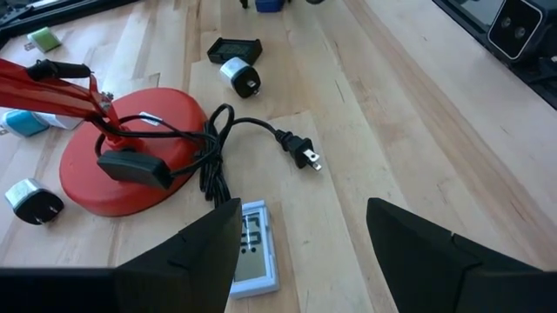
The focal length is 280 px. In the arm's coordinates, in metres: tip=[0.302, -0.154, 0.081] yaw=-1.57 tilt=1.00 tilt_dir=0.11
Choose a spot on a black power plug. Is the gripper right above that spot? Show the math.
Black power plug: at (303, 154)
Where the gripper would land: (323, 274)
Gap right in the image ~ -0.006 m
Gap up in the image ~ 0.089 m
Image right, in the arm's axes = (cos(yaw), sin(yaw)) = (cos(-1.57), sin(-1.57)) = (0.001, -1.000)
Image up, in the arm's axes = (-sin(yaw), cos(yaw)) = (1.000, 0.001)
Move = gap right * image right + gap up * image up = -0.006 * (0.001, -1.000) + 0.089 * (1.000, 0.001) = (0.089, 0.006) m
Target = tip + move = (0.302, -0.154) + (0.089, 0.006) = (0.391, -0.148) m
Distance to move = sqrt(0.089**2 + 0.006**2) = 0.089 m
Lined up (within 0.02 m)? 0.089 >= 0.02, so no
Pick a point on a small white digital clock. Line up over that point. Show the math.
Small white digital clock: at (253, 246)
Where the gripper would land: (323, 274)
Gap right in the image ~ -0.045 m
Gap up in the image ~ 0.018 m
Image right, in the arm's axes = (cos(yaw), sin(yaw)) = (cos(-1.57), sin(-1.57)) = (0.001, -1.000)
Image up, in the arm's axes = (-sin(yaw), cos(yaw)) = (1.000, 0.001)
Move = gap right * image right + gap up * image up = -0.045 * (0.001, -1.000) + 0.018 * (1.000, 0.001) = (0.018, 0.045) m
Target = tip + move = (0.302, -0.154) + (0.018, 0.045) = (0.320, -0.109) m
Distance to move = sqrt(0.018**2 + 0.045**2) = 0.048 m
Lined up before the move (within 0.02 m)? 0.048 >= 0.02, so no
